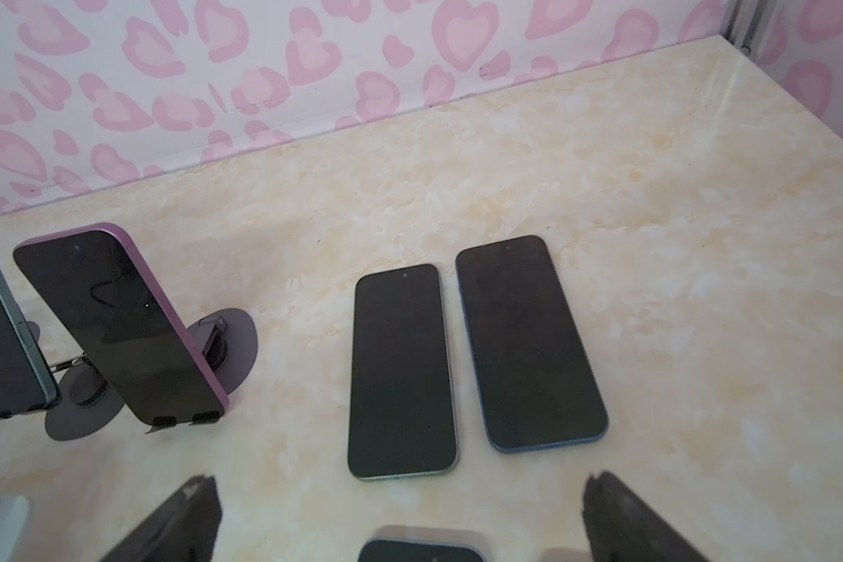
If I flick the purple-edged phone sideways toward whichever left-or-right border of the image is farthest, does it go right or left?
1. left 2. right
2. right
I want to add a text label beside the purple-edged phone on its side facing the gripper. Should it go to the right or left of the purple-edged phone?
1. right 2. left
1. right
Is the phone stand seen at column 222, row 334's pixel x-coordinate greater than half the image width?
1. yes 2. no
2. no
